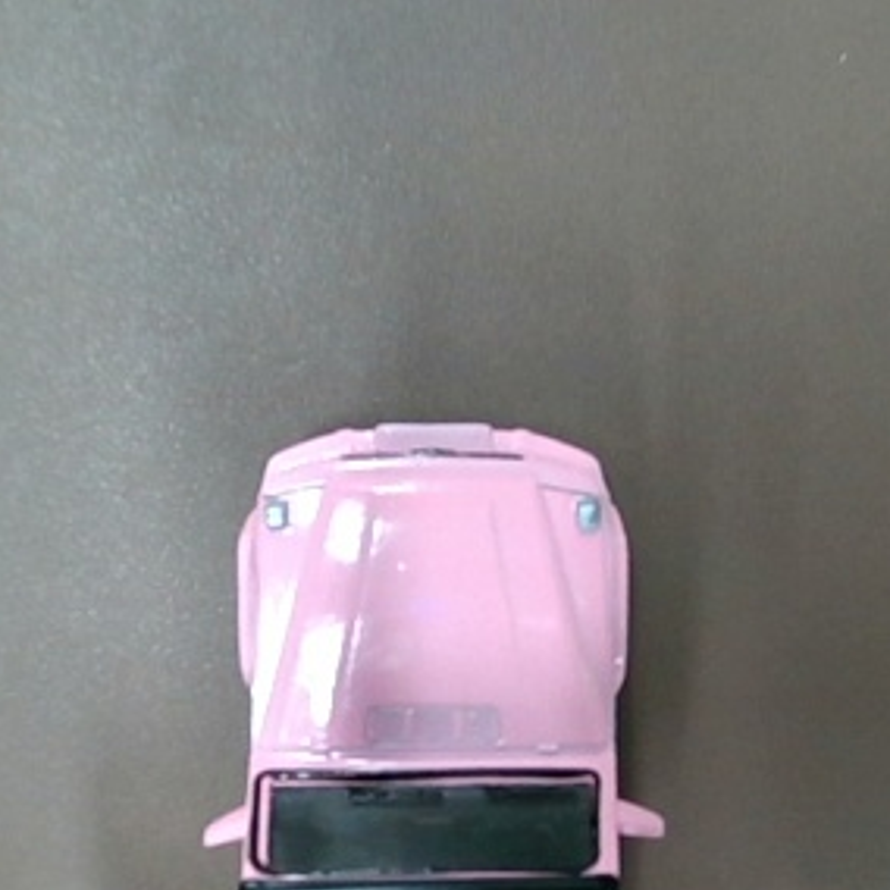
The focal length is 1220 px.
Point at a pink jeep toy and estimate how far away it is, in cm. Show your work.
Pixel: (430, 568)
Endpoints: (425, 427), (433, 872)
Size in the image = sqrt((433 - 425)^2 + (872 - 427)^2) = 445 px
Actual size: about 5.7 cm
Depth = focal length * actual size / size in the image = 1220 * 5.7 / 445 = 15.6 cm
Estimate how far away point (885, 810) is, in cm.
19.1
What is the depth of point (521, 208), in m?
0.175
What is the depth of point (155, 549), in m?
0.178
